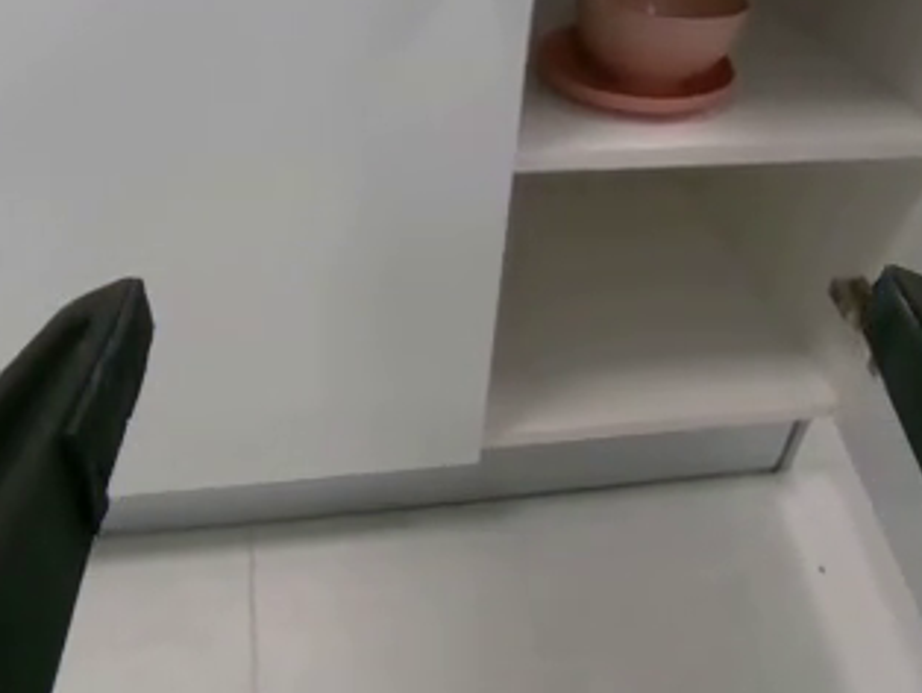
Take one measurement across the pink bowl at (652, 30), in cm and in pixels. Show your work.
Physical size ≈ 12.7 cm
Edge pixels: (579, 30), (738, 30)
Apparent size = 738 - 579 = 159 px
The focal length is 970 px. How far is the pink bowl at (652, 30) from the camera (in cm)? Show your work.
Distance from the camera = focal length · physical size / apparent size = 970 · 12.7 / 159 = 77.5 cm
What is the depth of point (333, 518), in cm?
95.8
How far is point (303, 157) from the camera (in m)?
0.673
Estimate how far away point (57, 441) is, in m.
0.099
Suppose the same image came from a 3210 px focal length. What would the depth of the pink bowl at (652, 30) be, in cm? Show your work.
Distance from the camera = focal length · physical size / apparent size = 3210 · 12.7 / 159 = 256.4 cm
